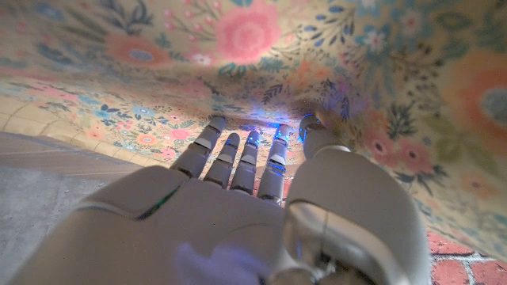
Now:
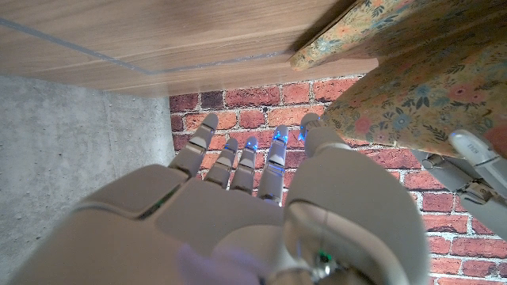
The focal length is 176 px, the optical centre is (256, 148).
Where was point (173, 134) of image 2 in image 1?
hidden
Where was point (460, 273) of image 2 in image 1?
out of view
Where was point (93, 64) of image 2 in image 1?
[48, 153]
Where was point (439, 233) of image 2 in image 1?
out of view
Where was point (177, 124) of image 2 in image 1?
hidden
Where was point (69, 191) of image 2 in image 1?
out of view
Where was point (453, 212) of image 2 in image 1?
out of view
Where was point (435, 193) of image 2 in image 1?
out of view
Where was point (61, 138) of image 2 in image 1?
out of view
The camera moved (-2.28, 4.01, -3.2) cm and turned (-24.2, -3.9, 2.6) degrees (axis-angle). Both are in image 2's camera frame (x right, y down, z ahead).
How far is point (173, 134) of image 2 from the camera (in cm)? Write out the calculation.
Same point in image 1: hidden, so can't triangulate
Depth ~ 66.8 cm
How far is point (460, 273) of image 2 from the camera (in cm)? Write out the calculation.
Same point in image 1: out of view, so can't triangulate
Depth ~ 57.1 cm
